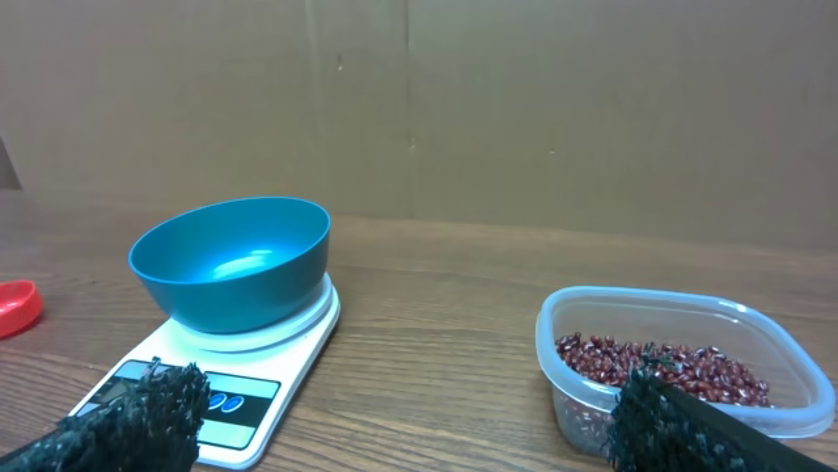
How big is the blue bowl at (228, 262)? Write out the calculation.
Real span ≈ 13.7 cm
Edge pixels: (147, 288), (327, 243)
Span in pixels = √((327 - 147)² + (288 - 243)²) = 186 px
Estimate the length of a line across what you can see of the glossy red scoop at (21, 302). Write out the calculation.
Real span ≈ 5.3 cm
Edge pixels: (21, 281), (21, 331)
Span in pixels = 331 - 281 = 50 px
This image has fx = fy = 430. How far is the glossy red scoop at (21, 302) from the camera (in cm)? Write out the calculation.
Depth = focal length × real span / span in pixels = 430 × 5.3 / 50 = 45.6 cm
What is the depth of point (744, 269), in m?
0.493
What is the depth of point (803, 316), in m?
0.408
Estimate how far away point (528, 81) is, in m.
0.533
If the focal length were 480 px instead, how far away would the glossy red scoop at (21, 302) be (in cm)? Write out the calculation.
Depth = focal length × real span / span in pixels = 480 × 5.3 / 50 = 50.9 cm
